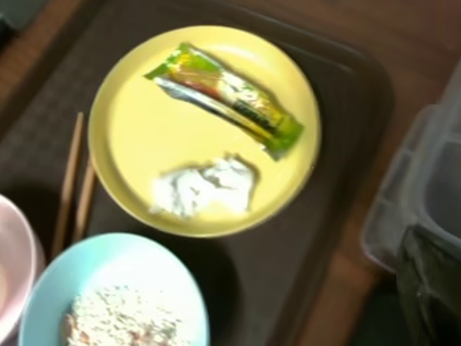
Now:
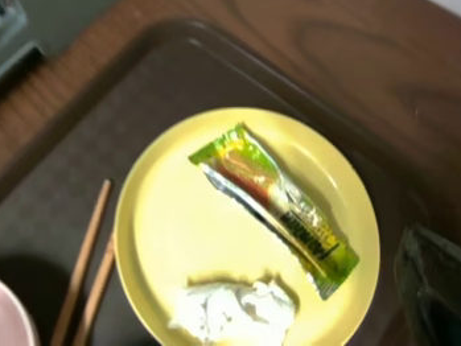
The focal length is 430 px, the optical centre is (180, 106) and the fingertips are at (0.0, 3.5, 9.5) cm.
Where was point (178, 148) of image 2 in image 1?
[135, 72]
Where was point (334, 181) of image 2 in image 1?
[272, 69]
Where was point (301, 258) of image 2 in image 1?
[253, 134]
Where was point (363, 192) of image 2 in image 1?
[298, 72]
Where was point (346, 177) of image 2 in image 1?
[282, 64]
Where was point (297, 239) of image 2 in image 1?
[247, 119]
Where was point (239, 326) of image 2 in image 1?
[206, 195]
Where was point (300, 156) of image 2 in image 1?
[240, 56]
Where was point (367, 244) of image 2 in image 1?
[307, 112]
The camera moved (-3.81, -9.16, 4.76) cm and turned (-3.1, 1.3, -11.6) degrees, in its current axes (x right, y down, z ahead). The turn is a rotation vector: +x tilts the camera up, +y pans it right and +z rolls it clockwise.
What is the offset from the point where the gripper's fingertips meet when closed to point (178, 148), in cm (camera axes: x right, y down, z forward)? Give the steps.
Match in image 1: (135, 72)
Lens distortion: small
Without the rotation = (135, 72) rotated by (3.1, -1.3, 11.6) degrees = (135, 39)
Parallax in y = 39 − 148 = -109 px
Pixels from centre = 39 − 106 = -67 px
Depth = (focal length × move down − pixels from centre × move ahead) ÷ parallax = (430 × (-9.16) − (-67) × 4.76) ÷ (-109) = (-3938.8 − (-318.92)) ÷ (-109) = -3619.88 ÷ (-109) = 33.2 cm
Right of the camera = (x − centre x) × depth ÷ focal length = (178 − 180) × 33.2 ÷ 430 = -0.2 cm
Down from the camera = (y − centre y) × depth ÷ focal length = (148 − 106) × 33.2 ÷ 430 = 3.2 cm
Offset = (right, down, depth) − fingertips = (-0.2, 3.2, 33.2) − (0.0, 3.5, 9.5) = (-0.2, -0.3, 23.7) cm
Between the fingers? no
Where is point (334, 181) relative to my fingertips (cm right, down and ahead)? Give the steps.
Match in image 1: (272, 69)
Lens distortion: small
Without the rotation = (272, 69) rotated by (3.1, -1.3, 11.6) degrees = (270, 64)
Parallax in y = 64 − 181 = -117 px
Pixels from centre = 64 − 106 = -42 px
Depth = (focal length × move down − pixels from centre × move ahead) ÷ parallax = (430 × (-9.16) − (-42) × 4.76) ÷ (-117) = (-3938.8 − (-199.92)) ÷ (-117) = -3738.88 ÷ (-117) = 32.0 cm
Right of the camera = (x − centre x) × depth ÷ focal length = (334 − 180) × 32.0 ÷ 430 = 11.5 cm
Down from the camera = (y − centre y) × depth ÷ focal length = (181 − 106) × 32.0 ÷ 430 = 5.6 cm
Offset = (right, down, depth) − fingertips = (11.5, 5.6, 32.0) − (0.0, 3.5, 9.5) = (11.5, 2.1, 22.5) cm
Between the fingers? no
